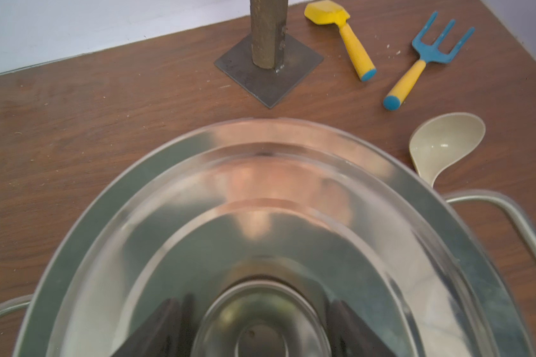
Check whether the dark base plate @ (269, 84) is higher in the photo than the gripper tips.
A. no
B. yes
B
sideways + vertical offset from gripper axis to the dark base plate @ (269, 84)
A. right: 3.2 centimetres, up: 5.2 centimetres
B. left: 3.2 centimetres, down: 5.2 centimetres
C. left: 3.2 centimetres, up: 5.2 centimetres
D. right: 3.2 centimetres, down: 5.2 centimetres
A
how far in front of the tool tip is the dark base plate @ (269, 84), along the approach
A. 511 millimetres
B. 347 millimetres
B
